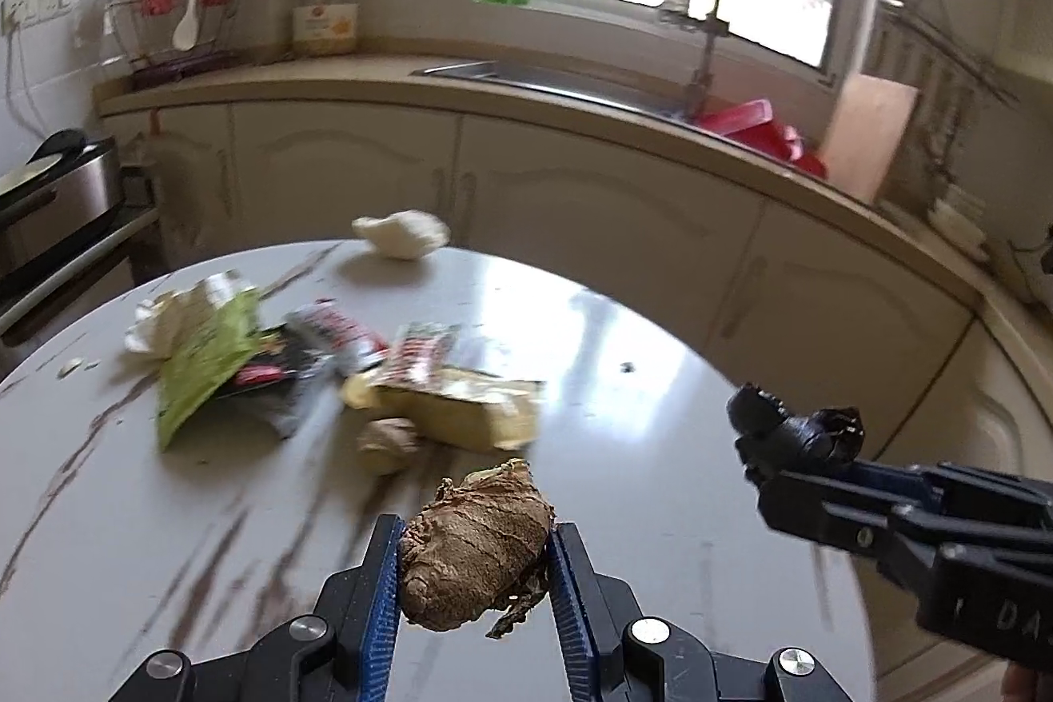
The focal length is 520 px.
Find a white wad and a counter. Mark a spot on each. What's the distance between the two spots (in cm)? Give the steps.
White wad: at (400, 235), depth ≈ 39.5 cm
Counter: at (72, 532), depth ≈ 20.1 cm
Offset across the image ≈ 25.4 cm
Depth offset = 39.5 - 20.1 = 19.4 cm
Straight-line distance = √(offset across the image² + depth offset²) = √(25.4² + 19.4²) = 32.0 cm
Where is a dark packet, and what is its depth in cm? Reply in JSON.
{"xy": [277, 374], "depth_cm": 26.8}
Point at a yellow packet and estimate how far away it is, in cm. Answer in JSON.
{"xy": [464, 411], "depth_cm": 25.8}
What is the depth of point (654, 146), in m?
0.583
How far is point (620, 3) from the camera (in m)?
0.904
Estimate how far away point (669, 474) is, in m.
0.271
